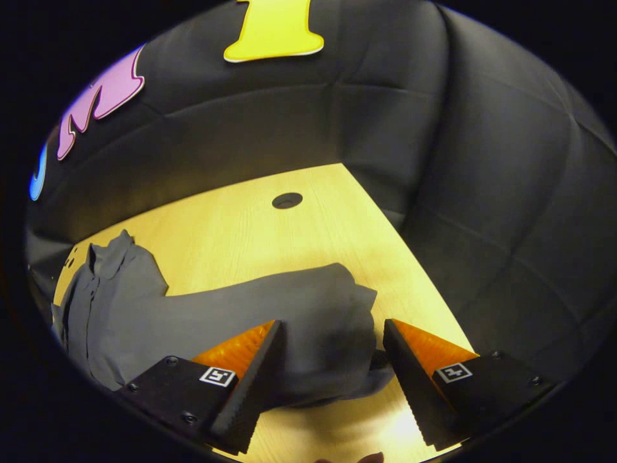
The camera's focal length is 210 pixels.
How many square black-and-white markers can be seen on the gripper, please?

Two

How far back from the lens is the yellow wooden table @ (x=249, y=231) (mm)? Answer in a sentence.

From the lens, the yellow wooden table @ (x=249, y=231) is about 287 mm away.

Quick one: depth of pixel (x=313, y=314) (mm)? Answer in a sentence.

The distance from the camera to pixel (x=313, y=314) comes out to 164 mm.

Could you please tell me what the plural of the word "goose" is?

Geese

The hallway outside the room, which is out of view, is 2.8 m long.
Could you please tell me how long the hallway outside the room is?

The hallway outside the room is 2.8 m long.

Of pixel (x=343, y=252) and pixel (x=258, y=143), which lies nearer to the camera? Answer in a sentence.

Pixel (x=343, y=252) and pixel (x=258, y=143) differ in depth, and the closer of them is pixel (x=343, y=252).

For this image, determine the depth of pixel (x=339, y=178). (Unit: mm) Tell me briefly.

By my estimate, pixel (x=339, y=178) is 380 mm from the camera.

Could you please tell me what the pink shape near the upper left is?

A pink letter M

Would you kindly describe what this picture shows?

A wide-angle view past two gripper fingers shows a dark grey garment lying on a light wooden table, with black fabric and colourful letters behind it.

